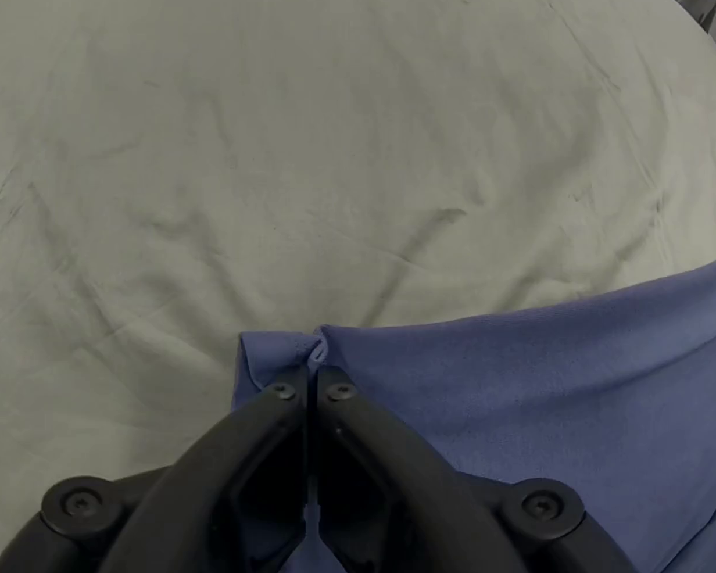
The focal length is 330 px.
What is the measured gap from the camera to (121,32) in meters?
0.123

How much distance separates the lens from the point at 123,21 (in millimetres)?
126

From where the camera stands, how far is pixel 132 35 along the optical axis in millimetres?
123

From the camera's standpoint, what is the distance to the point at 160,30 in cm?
12.5

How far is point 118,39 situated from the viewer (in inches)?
4.76

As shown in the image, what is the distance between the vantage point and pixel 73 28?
0.399 ft
